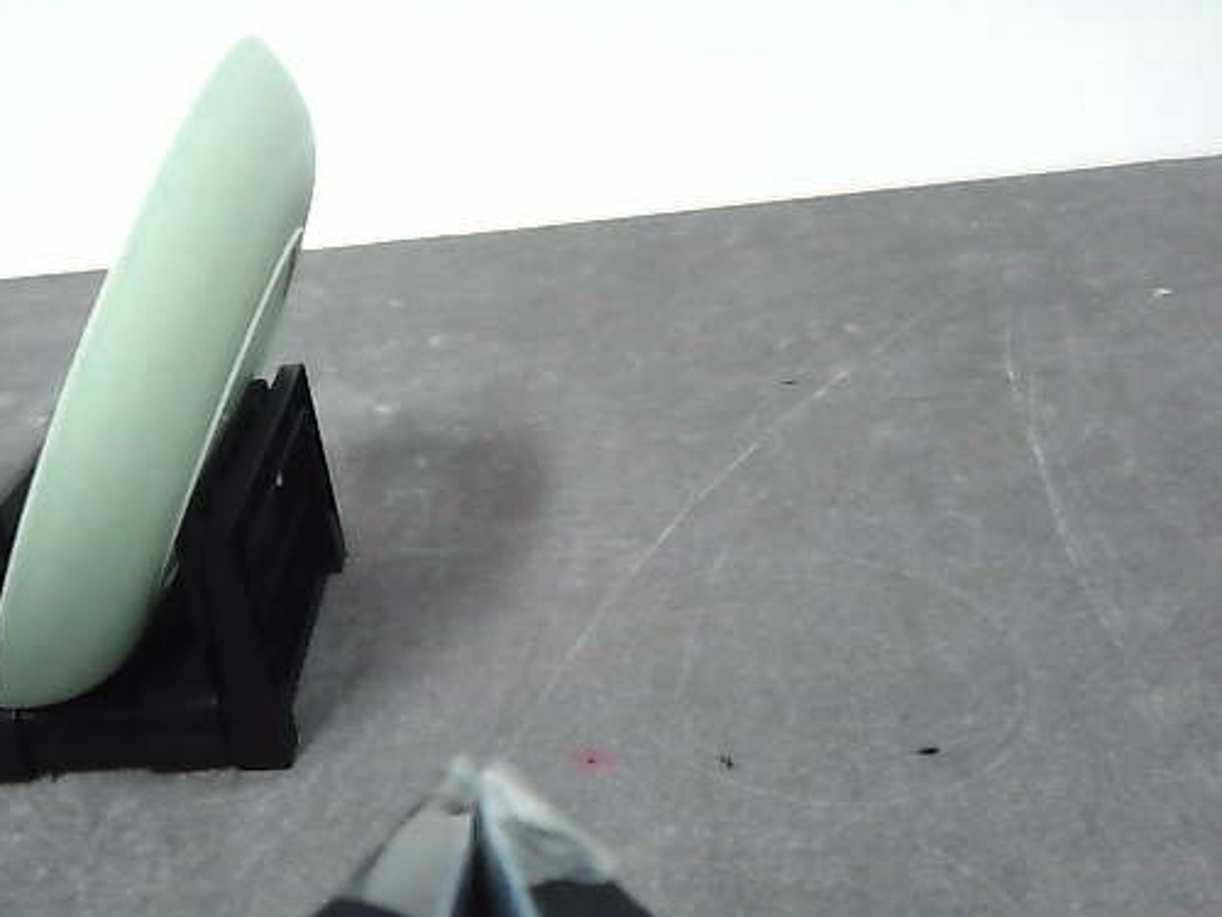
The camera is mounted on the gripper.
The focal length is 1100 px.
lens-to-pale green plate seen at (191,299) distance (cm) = 24
